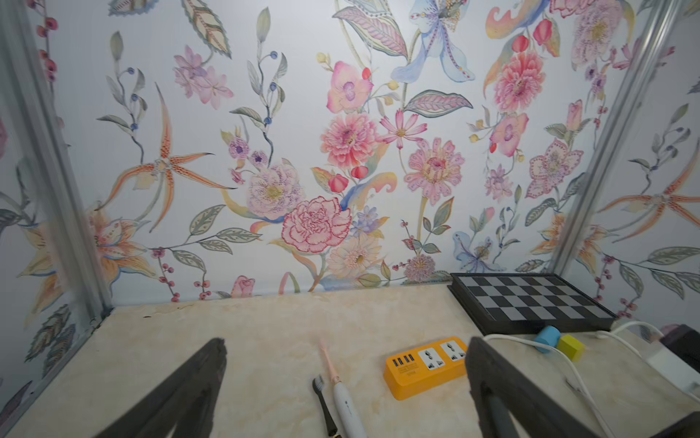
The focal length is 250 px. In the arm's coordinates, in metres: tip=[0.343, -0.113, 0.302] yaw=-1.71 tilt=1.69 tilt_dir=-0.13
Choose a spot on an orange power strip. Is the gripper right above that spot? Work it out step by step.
Orange power strip: at (421, 368)
Spot straight below the gripper: below the picture
Error right in the picture ≈ 0.143 m
Error up in the picture ≈ 0.217 m
Picture right, in the arm's axes = (cos(yaw), sin(yaw)) = (cos(-1.71), sin(-1.71)) = (-0.139, -0.990)
Picture up, in the arm's axes = (-sin(yaw), cos(yaw)) = (0.990, -0.139)
Move = error right × picture right + error up × picture up = 0.143 × (-0.139, -0.990) + 0.217 × (0.990, -0.139) = (0.195, -0.172) m
Goal = tip + move = (0.343, -0.113) + (0.195, -0.172) = (0.538, -0.285) m
Length of the move = √(0.195² + (-0.172)²) = 0.260 m
Lined up (within 0.02 m)? 0.260 ≥ 0.02, so no
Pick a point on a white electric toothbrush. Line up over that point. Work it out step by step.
White electric toothbrush: at (341, 394)
Spot straight below the gripper: below the picture
Error right in the picture ≈ 0.017 m
Error up in the picture ≈ 0.180 m
Picture right, in the arm's axes = (cos(yaw), sin(yaw)) = (cos(-1.71), sin(-1.71)) = (-0.139, -0.990)
Picture up, in the arm's axes = (-sin(yaw), cos(yaw)) = (0.990, -0.139)
Move = error right × picture right + error up × picture up = 0.017 × (-0.139, -0.990) + 0.180 × (0.990, -0.139) = (0.176, -0.042) m
Goal = tip + move = (0.343, -0.113) + (0.176, -0.042) = (0.519, -0.155) m
Length of the move = √(0.176² + (-0.042)²) = 0.181 m
Lined up already (within 0.02 m)? 0.181 ≥ 0.02, so no
